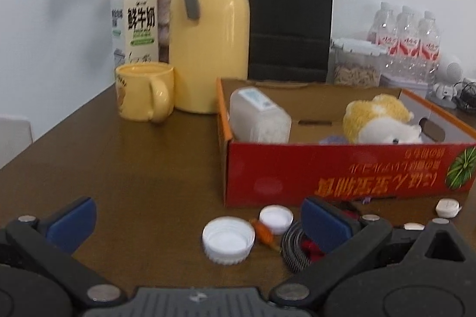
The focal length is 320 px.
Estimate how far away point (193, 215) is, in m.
0.288
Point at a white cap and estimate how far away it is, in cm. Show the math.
Position in the image: (226, 237)
Opposite edges: (202, 240), (254, 240)
Apparent size = 254 - 202 = 52 px
Real size ≈ 4.0 cm
Distance = focal length * real size / apparent size = 320 * 4.0 / 52 = 24.6 cm
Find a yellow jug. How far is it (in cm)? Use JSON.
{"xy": [209, 5], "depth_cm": 47.8}
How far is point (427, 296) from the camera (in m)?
0.048
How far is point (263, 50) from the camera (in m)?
0.635
